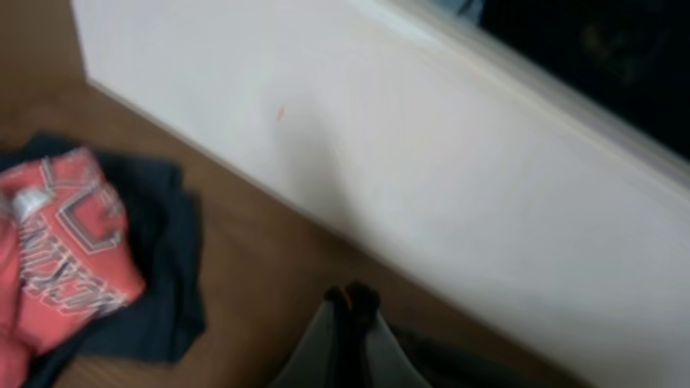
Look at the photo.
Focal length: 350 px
point (330, 320) camera range (centimeters): 7.9
Distance (point (275, 328), point (81, 80)) (centimeters): 53.5
far object point (142, 318) vs point (275, 328): point (275, 328)
deeper object, point (104, 249) vs point (579, 318): point (579, 318)
point (81, 80) z-depth (centimeters): 59.6
